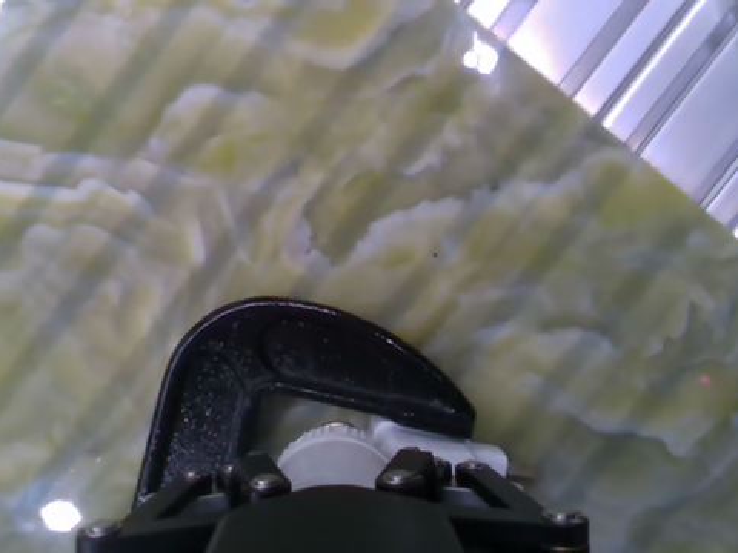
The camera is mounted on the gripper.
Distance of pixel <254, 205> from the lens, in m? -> 0.311 metres or so.
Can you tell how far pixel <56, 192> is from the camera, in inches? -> Approximately 12.1 inches.
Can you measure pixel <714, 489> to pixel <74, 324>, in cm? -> It comes to 30.5 centimetres.
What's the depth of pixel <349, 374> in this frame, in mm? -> Maybe 302 millimetres.
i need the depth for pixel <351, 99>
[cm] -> That's 30.9 centimetres.
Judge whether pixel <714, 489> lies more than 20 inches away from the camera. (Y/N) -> N.
